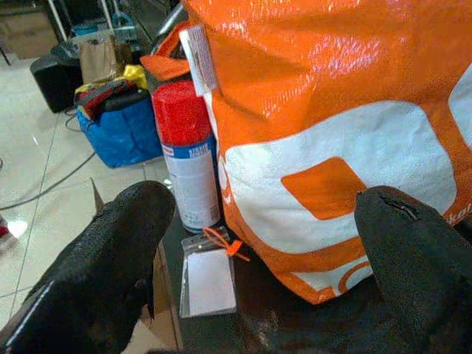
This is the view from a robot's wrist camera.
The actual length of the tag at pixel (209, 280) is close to 10.3 cm.
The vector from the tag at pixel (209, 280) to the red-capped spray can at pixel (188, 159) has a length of 15.1 cm.
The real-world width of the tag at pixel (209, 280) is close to 6.4 cm.
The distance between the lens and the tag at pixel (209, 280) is 36.7 cm.
